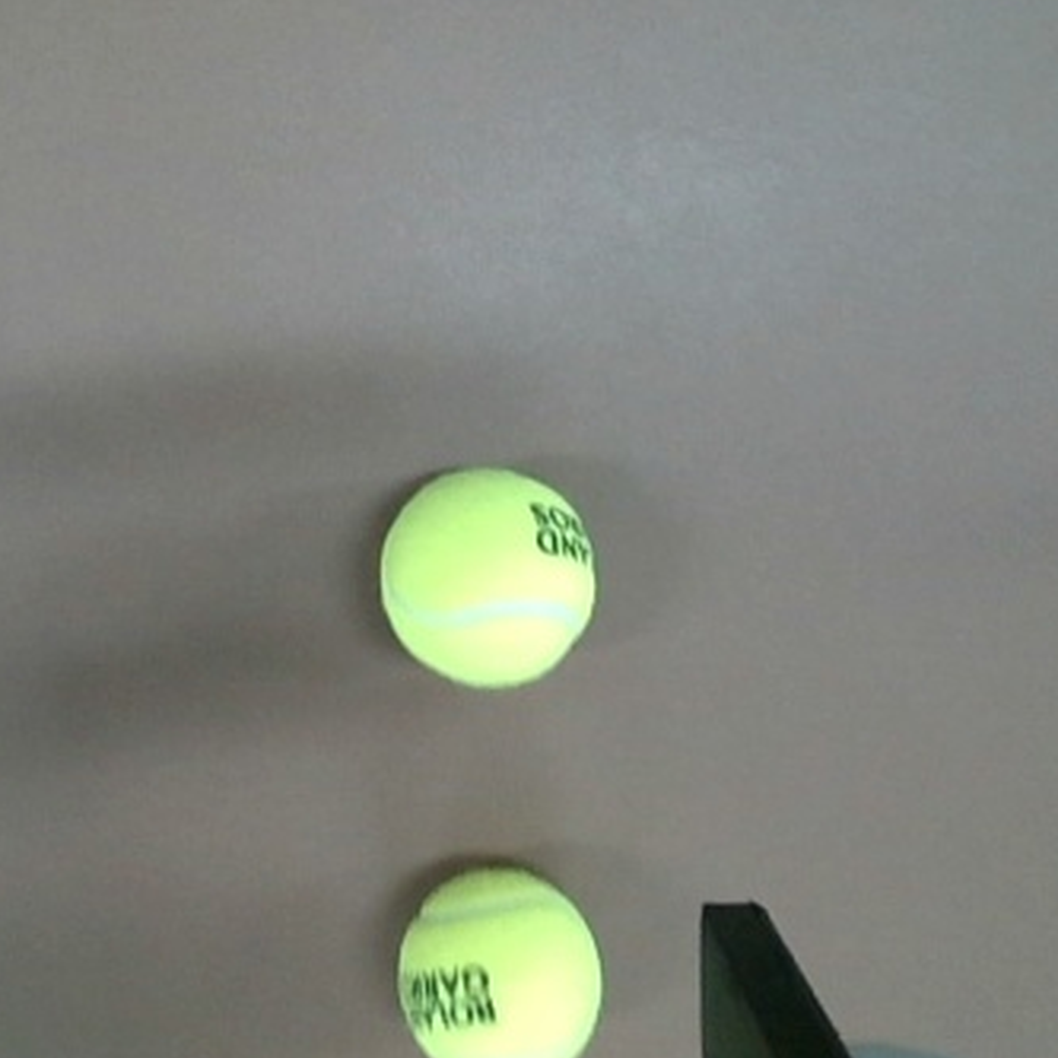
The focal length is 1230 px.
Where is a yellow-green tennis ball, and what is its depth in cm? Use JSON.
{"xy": [487, 570], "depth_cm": 37.0}
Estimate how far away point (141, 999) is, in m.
0.45
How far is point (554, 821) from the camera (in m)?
0.44
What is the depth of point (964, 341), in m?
0.42
